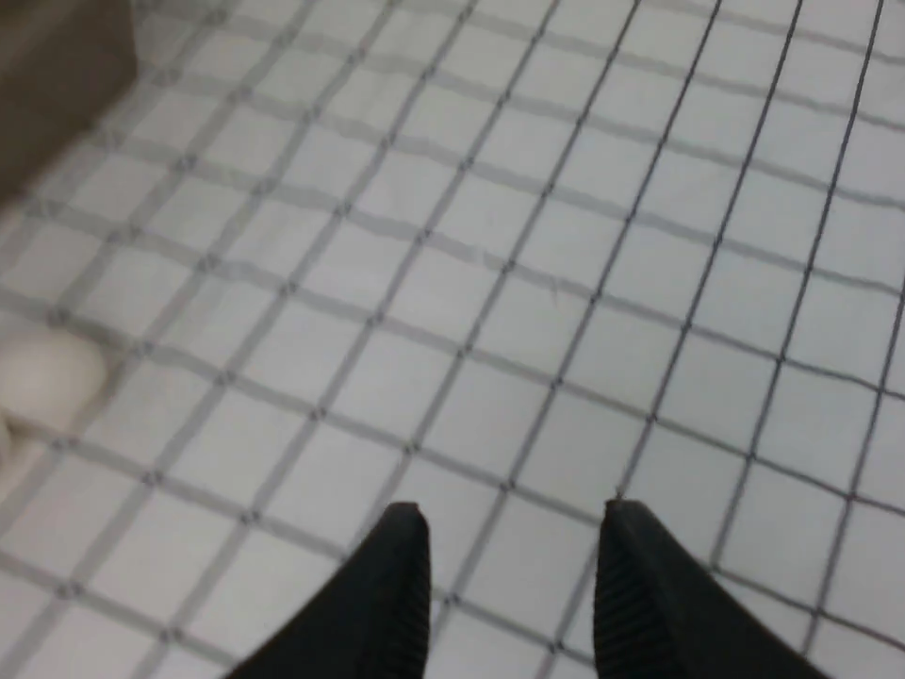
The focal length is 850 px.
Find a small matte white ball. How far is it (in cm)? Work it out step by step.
Location: (42, 375)
Opposite edges: (8, 416), (79, 337)
Size in pixels = √((79 − 8)² + (416 − 337)²) = 106 px
Real size ≈ 4.5 cm
Depth = focal length × real size ÷ size in pixels = 850 × 4.5 ÷ 106 = 36.1 cm
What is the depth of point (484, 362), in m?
0.394
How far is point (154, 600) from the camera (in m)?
0.333
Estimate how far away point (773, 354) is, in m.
0.387
